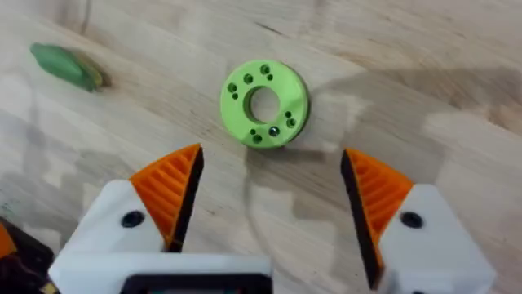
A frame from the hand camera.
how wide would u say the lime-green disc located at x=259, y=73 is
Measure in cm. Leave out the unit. 8.7
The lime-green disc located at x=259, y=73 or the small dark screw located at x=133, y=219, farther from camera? lime-green disc
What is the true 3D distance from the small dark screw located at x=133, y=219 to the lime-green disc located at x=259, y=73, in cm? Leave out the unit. 18.6
